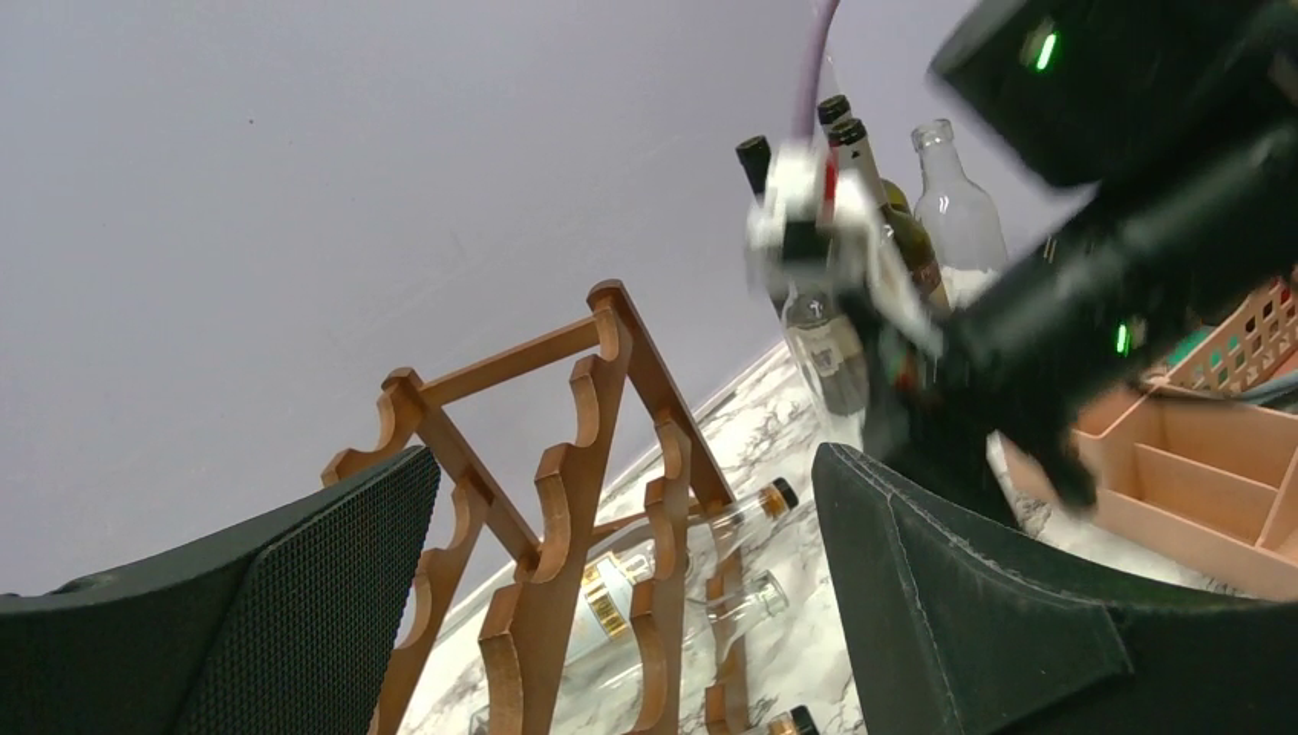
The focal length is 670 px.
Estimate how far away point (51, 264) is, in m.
0.487
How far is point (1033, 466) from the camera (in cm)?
22.6
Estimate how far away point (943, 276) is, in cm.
56.0
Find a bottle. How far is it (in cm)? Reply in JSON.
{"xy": [957, 215], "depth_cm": 53.7}
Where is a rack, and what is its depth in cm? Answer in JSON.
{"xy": [528, 611], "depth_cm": 27.0}
